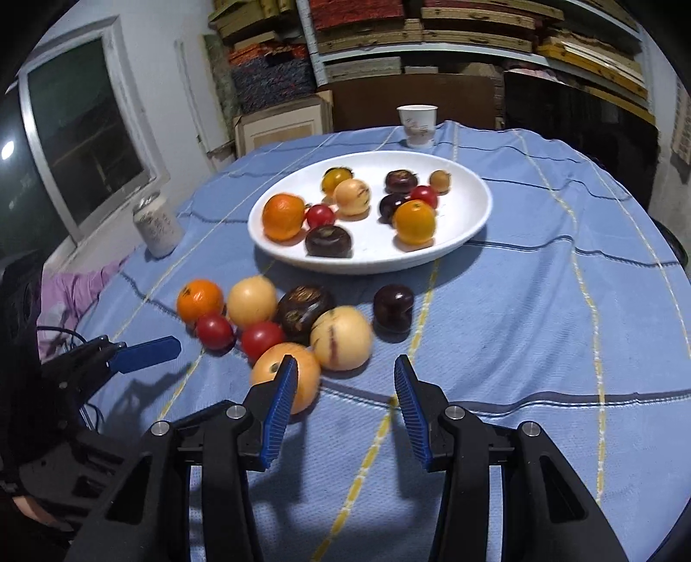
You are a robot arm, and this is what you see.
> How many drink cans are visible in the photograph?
One drink can.
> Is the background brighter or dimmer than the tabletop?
Dimmer than the tabletop.
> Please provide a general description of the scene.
Black gripper fingers with blue pads extend over a table covered with a blue cloth marked by yellow and dark lines. Assorted round items resembling fruit lie on the cloth and in a white dish, with a can and a cup nearby. A window and shelves holding stacked items are visible in the background.
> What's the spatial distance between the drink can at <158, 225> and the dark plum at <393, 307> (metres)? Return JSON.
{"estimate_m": 0.345}
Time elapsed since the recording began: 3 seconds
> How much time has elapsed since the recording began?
Three seconds have elapsed since the recording began.
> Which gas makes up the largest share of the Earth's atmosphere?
Nitrogen makes up the largest share of the Earth's atmosphere.
